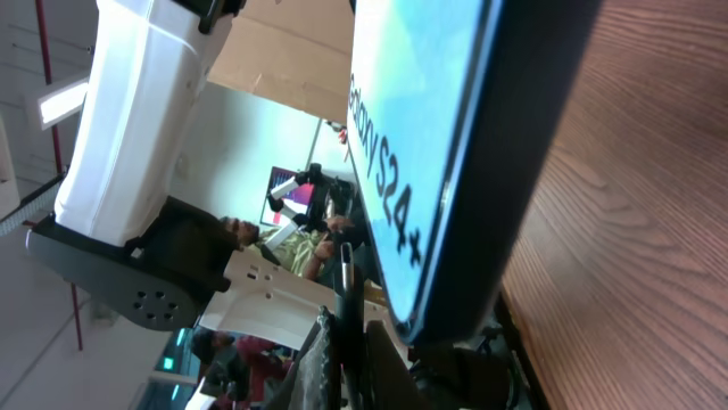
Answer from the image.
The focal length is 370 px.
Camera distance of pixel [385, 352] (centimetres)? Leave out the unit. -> 7.3
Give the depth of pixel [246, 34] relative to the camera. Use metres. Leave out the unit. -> 0.713
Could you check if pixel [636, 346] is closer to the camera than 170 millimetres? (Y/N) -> N
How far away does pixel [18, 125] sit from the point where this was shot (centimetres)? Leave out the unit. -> 333.8
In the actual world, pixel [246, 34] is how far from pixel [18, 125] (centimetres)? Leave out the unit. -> 392.9
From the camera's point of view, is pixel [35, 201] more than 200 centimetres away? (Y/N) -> Y
